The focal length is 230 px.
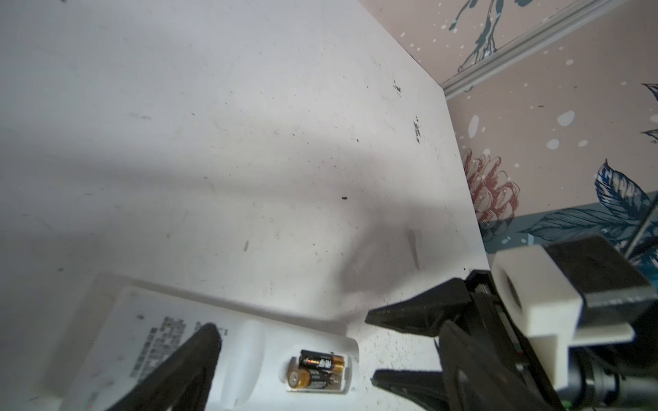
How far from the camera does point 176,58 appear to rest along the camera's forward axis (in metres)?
0.176

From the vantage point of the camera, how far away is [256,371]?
145 millimetres

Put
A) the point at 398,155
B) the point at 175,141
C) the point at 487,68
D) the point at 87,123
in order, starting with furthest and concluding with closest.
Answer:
the point at 487,68 > the point at 398,155 > the point at 175,141 > the point at 87,123

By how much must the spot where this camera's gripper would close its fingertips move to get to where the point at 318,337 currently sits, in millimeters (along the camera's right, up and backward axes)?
(-7, -49, -87)

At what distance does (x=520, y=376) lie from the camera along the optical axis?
5.53 inches

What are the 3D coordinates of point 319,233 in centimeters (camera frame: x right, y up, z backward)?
(-0.8, -3.1, -23.3)

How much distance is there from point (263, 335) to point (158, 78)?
0.596ft

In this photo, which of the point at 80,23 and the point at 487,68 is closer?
the point at 80,23

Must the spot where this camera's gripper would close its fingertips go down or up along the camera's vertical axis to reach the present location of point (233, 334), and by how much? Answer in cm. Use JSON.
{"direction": "down", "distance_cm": 2.6}

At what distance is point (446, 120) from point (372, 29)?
350mm

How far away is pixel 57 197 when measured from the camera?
118 millimetres

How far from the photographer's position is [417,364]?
0.295m

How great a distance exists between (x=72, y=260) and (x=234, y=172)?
101mm

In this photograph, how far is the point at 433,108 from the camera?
0.613m

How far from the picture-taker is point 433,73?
0.717 metres

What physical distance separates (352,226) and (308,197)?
0.068 metres

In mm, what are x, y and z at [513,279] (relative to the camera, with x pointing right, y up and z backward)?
(90, -36, -112)

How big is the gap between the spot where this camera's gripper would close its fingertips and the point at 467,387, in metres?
0.051

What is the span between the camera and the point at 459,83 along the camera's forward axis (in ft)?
2.432

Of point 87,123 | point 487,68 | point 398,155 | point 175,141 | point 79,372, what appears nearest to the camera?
point 79,372

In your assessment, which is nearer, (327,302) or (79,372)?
(79,372)

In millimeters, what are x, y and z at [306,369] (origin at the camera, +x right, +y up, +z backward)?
(-15, -114, -167)

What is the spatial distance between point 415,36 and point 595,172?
1.684ft

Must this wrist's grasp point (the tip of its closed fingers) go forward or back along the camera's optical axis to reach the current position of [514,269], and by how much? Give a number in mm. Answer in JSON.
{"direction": "forward", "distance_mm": 20}

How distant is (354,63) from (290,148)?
222mm

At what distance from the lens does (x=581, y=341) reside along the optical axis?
110mm
